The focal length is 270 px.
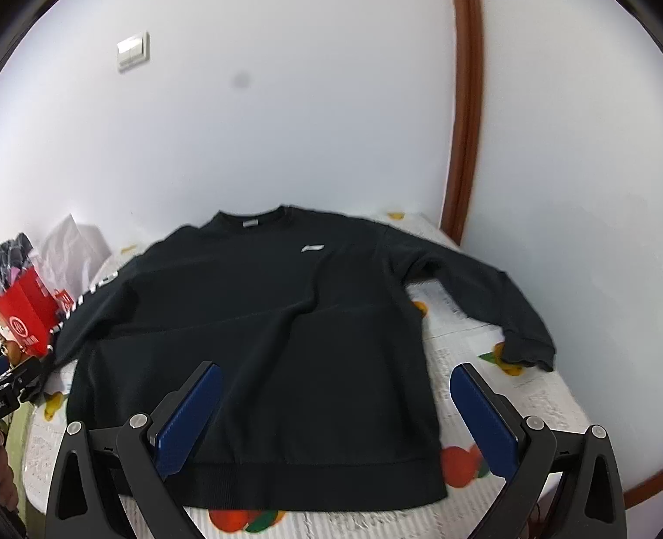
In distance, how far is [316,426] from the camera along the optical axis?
0.25m

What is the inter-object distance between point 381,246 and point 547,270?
35.4 centimetres

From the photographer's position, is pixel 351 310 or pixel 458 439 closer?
pixel 458 439

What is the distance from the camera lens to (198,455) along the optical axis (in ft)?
0.67

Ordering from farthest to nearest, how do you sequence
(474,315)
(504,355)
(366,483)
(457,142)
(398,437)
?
(457,142) → (474,315) → (504,355) → (398,437) → (366,483)

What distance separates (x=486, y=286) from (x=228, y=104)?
654 millimetres

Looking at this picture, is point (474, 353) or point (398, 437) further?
point (474, 353)

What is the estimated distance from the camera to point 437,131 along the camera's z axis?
0.60 metres

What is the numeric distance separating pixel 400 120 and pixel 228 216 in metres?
0.49

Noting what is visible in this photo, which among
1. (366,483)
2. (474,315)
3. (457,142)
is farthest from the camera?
(457,142)

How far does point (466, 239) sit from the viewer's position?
0.70m

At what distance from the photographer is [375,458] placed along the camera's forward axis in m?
0.22

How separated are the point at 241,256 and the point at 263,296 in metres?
0.15

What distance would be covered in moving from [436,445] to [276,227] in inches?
21.78

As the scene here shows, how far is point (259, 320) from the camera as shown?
36.0cm

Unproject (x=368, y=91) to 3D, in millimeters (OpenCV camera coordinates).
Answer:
(82, -409, 524)

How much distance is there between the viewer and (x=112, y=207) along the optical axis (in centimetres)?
58.2

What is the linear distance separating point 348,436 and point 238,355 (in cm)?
16.5

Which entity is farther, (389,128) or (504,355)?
(389,128)

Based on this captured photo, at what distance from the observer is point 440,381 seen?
0.31 meters

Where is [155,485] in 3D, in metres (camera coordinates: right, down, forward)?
(-0.042, 0.050, 0.039)

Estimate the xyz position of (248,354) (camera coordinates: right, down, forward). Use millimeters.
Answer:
(-102, 104, 314)

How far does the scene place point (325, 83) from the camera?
1.655 feet
